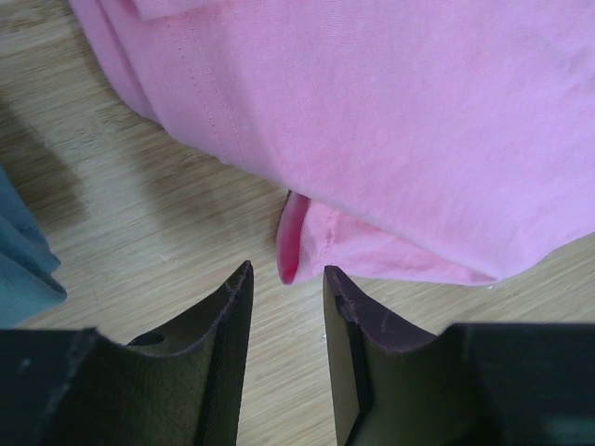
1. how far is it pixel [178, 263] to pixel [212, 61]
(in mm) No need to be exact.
about 85 millimetres
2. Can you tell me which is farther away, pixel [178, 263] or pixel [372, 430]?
pixel [178, 263]
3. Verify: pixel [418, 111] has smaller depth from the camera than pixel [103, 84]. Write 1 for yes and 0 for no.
0
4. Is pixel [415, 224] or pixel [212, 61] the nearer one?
pixel [212, 61]
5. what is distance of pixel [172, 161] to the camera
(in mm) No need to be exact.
about 137 millimetres
